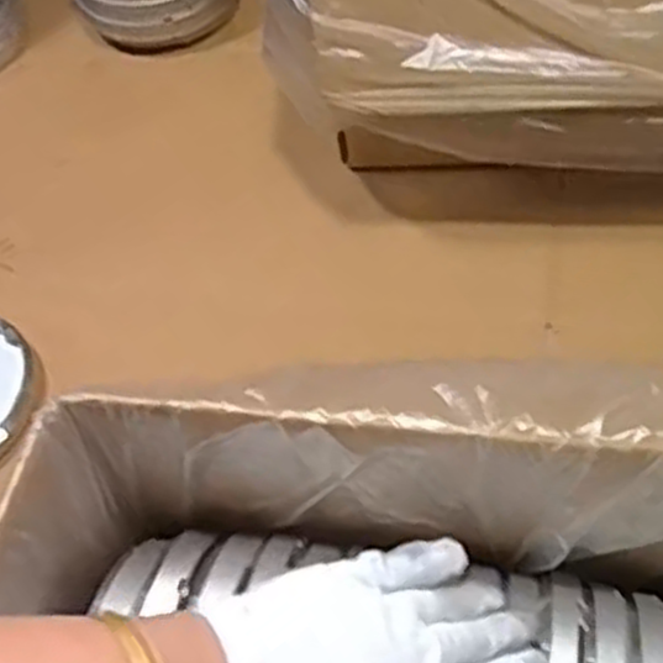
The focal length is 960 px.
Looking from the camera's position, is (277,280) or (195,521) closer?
(195,521)

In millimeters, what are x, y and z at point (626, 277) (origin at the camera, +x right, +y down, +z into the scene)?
(217, -40, 683)

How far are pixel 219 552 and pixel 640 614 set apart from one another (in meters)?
0.200

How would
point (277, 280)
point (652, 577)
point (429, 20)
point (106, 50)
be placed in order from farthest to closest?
point (106, 50), point (277, 280), point (429, 20), point (652, 577)

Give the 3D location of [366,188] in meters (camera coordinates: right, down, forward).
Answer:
(0.029, -0.111, 0.755)

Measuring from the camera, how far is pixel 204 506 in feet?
1.582

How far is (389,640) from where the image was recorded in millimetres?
362

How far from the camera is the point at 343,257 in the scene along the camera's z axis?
2.458ft

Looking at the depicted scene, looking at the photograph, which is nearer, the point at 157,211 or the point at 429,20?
the point at 429,20

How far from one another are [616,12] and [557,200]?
0.539 feet

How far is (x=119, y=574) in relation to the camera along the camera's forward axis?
0.461m

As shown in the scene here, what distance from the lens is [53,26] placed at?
930mm

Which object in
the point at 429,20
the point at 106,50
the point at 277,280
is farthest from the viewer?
the point at 106,50

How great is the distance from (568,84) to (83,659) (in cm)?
44.1

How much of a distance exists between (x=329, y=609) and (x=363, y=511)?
10.2 cm

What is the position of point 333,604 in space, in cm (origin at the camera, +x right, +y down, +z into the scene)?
(0.2, 10.3, 36.7)

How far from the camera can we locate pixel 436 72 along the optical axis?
607mm

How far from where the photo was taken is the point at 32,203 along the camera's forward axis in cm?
84.7

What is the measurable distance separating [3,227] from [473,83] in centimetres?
43.0

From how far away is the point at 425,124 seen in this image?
0.635 meters

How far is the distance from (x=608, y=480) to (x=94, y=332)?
496 millimetres

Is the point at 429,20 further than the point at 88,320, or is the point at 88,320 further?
the point at 88,320

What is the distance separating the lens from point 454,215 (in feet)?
2.388
